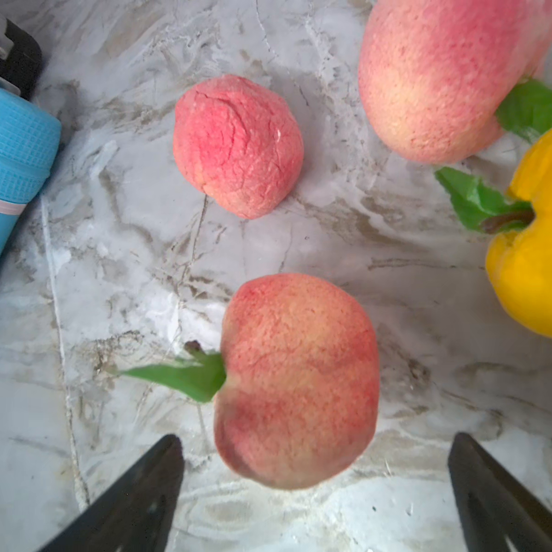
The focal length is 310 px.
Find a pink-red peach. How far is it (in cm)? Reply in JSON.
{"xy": [296, 397], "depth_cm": 9.3}
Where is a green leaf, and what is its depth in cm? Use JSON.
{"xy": [536, 106], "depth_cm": 10.9}
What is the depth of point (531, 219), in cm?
10.4
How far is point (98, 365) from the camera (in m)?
0.201
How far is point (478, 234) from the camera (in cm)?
14.6
